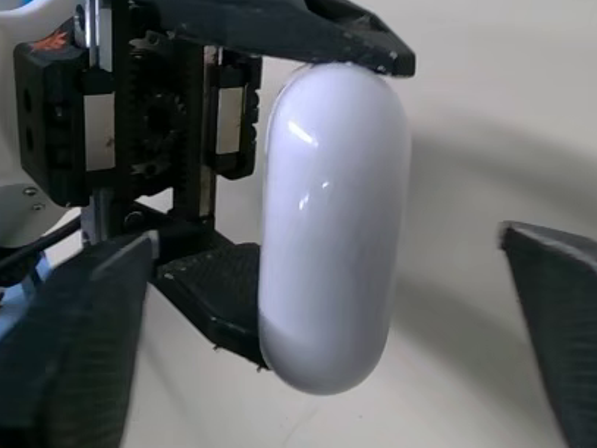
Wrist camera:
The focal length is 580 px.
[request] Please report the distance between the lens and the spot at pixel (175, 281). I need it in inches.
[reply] 5.5 inches
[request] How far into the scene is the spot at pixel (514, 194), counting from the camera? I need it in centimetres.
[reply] 20.5 centimetres
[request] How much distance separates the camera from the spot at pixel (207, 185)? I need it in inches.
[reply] 6.3 inches
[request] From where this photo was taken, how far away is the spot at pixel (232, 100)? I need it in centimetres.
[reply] 15.8 centimetres
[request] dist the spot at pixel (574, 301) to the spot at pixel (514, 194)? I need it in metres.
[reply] 0.132 metres
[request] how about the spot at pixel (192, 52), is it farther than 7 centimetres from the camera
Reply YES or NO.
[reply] YES
